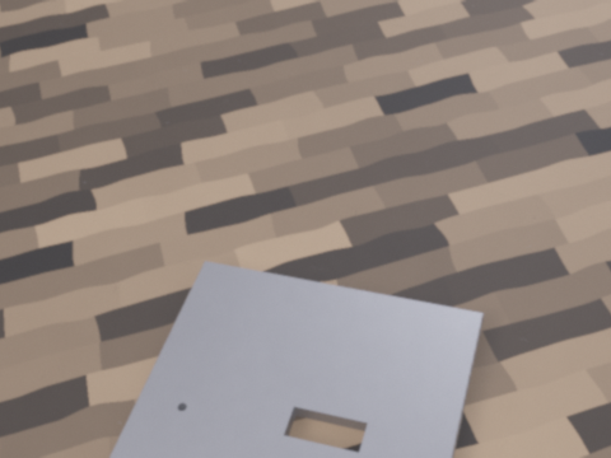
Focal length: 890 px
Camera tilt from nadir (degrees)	42
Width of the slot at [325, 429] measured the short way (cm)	1.5
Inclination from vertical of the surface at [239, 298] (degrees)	90
